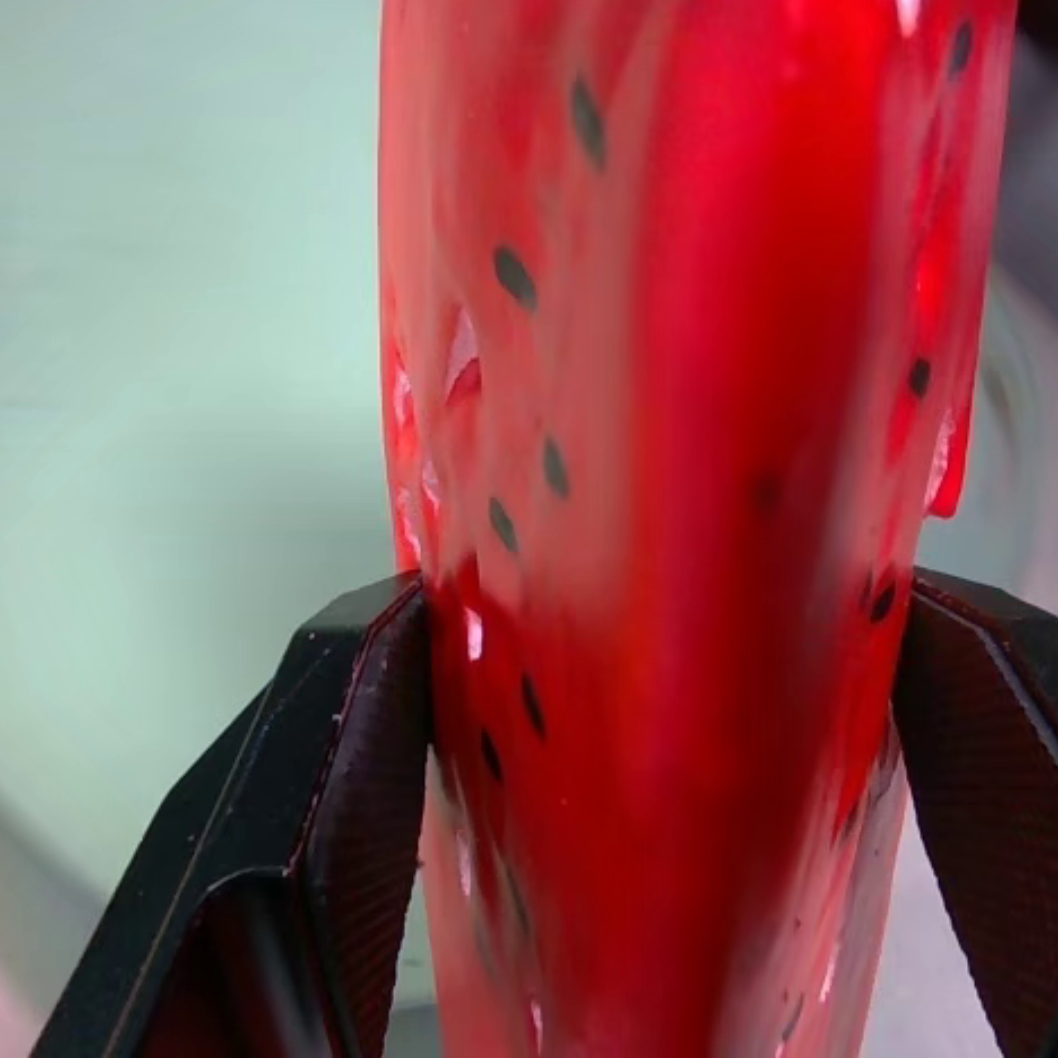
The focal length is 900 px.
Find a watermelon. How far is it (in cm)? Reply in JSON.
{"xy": [663, 785], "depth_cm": 6.6}
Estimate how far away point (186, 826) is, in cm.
6.3
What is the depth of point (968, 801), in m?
0.08
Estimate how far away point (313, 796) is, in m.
0.06
